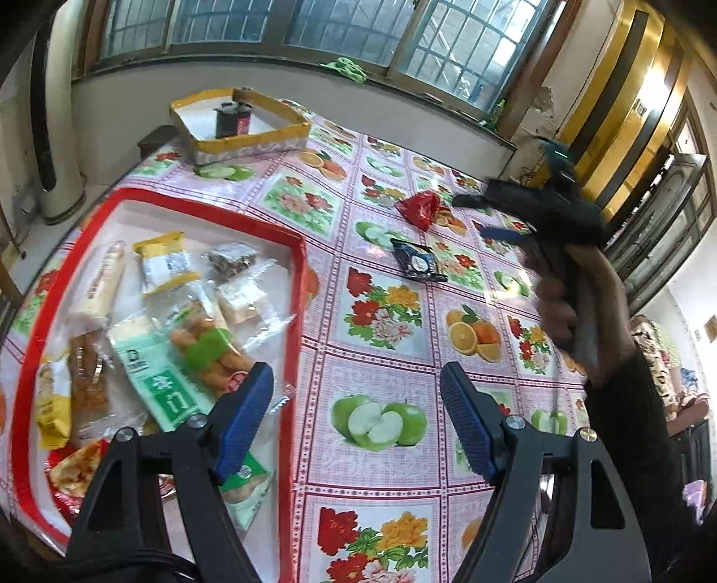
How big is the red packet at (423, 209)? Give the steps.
Actual size ≈ 5.2 cm
Edges: (410, 196), (434, 220)
Size in the image = √((434 - 410)² + (220 - 196)²) = 34 px
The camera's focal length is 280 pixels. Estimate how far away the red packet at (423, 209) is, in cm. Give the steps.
Distance = focal length × actual size / size in the image = 280 × 5.2 / 34 = 42.8 cm
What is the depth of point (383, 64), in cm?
102.5
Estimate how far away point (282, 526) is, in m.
0.120
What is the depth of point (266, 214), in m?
0.288
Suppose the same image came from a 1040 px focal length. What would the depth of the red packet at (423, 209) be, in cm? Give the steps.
Distance = focal length × actual size / size in the image = 1040 × 5.2 / 34 = 159.1 cm
